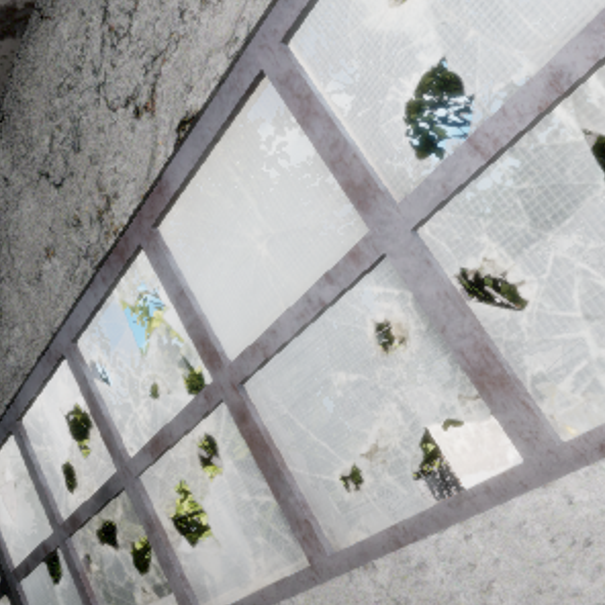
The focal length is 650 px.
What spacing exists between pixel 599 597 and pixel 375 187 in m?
1.89

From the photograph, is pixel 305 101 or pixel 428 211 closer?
pixel 428 211

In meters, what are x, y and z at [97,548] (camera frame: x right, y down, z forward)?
(-7.13, 8.59, 21.06)

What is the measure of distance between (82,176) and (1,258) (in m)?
1.41

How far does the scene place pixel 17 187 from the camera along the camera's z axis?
5038mm

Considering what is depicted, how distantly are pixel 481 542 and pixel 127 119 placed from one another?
3107mm

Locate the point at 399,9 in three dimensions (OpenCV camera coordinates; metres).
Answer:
(0.87, -2.90, 7.51)

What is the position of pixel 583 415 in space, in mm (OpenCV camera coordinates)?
(9050, 3977, 23890)

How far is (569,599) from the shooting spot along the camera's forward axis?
2.67 meters

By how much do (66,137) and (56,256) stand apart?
842 millimetres

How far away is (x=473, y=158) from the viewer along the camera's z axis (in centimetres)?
290

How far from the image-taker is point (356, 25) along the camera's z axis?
306 inches

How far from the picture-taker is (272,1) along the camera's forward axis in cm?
342

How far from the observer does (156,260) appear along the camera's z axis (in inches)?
162

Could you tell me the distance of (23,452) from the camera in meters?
5.42

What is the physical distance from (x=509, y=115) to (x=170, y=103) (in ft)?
6.30

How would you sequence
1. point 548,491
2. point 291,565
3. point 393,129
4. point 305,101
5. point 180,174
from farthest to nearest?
point 291,565, point 393,129, point 180,174, point 305,101, point 548,491

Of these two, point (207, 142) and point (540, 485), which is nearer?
point (540, 485)

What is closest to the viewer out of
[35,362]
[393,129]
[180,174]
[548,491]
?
[548,491]

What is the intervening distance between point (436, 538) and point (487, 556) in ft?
0.74

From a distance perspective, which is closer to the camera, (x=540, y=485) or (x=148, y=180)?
(x=540, y=485)

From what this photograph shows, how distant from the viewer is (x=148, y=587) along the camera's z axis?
23.7 metres

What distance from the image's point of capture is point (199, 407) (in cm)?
395
